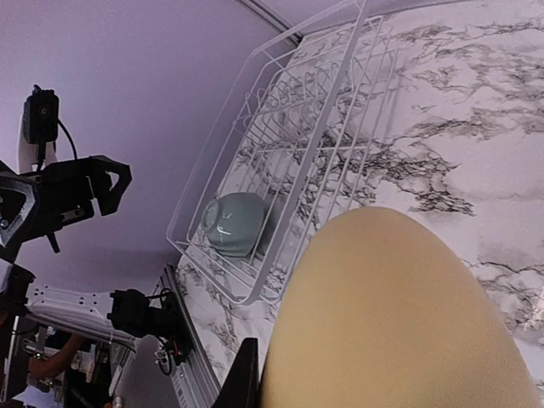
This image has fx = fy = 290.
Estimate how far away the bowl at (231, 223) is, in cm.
44.4
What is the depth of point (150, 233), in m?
0.71
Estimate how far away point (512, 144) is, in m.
0.21
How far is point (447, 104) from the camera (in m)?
0.28
